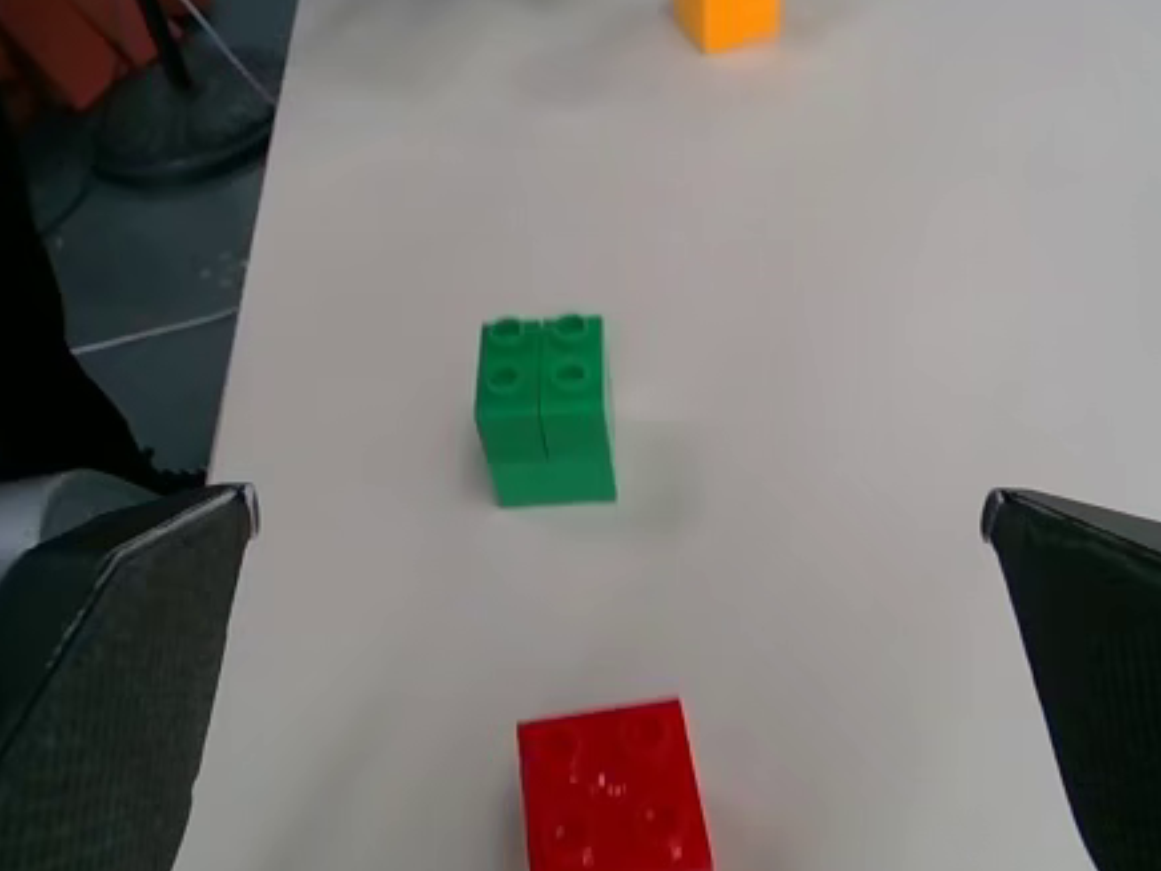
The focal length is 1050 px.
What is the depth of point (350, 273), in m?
0.339
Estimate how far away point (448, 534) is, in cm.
26.3
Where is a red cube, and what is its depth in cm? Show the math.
Position in the image: (616, 835)
Opposite edges: (528, 837), (702, 810)
Size in pixels = sqrt((702 - 528)^2 + (837 - 810)^2) = 176 px
Real size ≈ 2.9 cm
Distance = focal length * real size / size in pixels = 1050 * 2.9 / 176 = 17.3 cm
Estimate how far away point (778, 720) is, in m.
0.219
